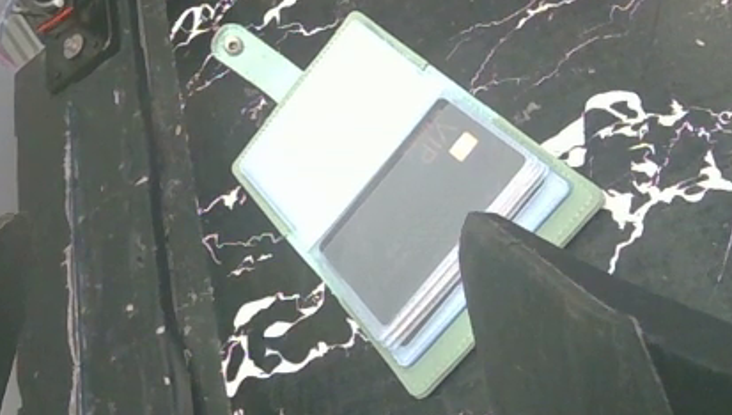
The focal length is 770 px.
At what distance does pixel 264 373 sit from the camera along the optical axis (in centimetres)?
35.3

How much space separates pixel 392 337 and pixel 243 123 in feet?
0.520

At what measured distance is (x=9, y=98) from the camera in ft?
1.843

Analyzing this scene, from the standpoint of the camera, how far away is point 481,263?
137mm

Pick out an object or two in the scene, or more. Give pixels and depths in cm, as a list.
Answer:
- black credit card [428, 210]: 31.7 cm

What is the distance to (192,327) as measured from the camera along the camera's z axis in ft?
1.273

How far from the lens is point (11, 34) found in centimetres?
58.6

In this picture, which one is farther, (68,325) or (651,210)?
(68,325)

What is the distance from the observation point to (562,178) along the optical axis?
0.298 meters

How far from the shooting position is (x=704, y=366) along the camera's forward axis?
0.075 meters

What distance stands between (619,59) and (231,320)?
0.208 metres

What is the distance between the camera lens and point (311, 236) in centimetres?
34.9

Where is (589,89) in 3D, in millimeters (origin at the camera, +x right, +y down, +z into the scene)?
(86, -47, 312)

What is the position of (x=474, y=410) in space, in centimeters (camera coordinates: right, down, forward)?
(3.8, 7.3, 29.8)

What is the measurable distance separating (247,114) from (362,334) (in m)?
0.145

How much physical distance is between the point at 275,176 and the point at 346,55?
2.66 inches

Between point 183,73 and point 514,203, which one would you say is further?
point 183,73

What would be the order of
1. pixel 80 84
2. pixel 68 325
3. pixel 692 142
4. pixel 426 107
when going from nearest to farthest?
pixel 692 142 < pixel 426 107 < pixel 68 325 < pixel 80 84
